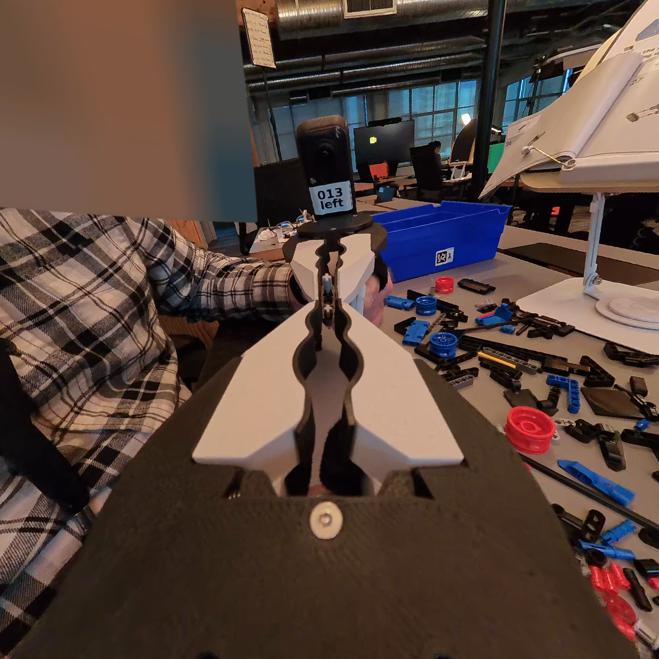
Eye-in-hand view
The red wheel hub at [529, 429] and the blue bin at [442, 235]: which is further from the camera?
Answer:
My answer is the blue bin.
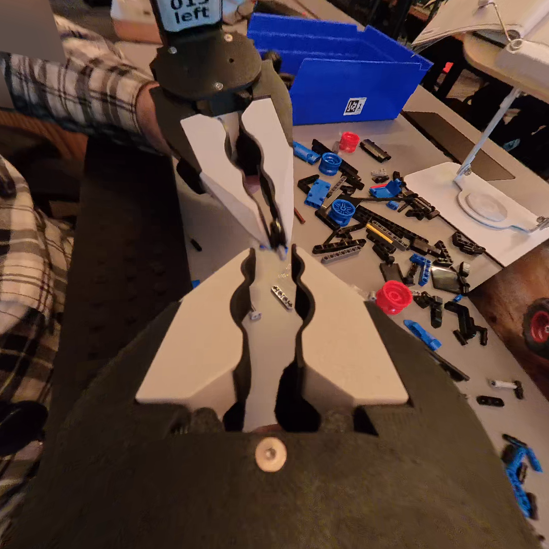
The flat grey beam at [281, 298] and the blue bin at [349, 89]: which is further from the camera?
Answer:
My answer is the blue bin.
